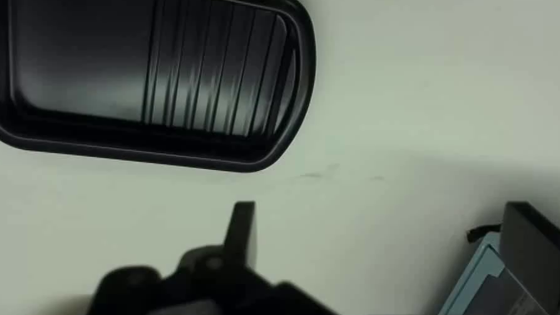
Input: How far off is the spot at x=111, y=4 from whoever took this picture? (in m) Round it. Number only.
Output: 0.34
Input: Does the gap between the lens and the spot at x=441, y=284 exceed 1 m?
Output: No
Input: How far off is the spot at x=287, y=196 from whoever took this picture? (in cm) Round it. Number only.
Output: 45
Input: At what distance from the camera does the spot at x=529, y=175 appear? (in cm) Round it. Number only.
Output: 50
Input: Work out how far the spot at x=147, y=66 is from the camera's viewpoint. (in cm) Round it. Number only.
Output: 37
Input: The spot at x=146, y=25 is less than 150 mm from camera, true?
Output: No
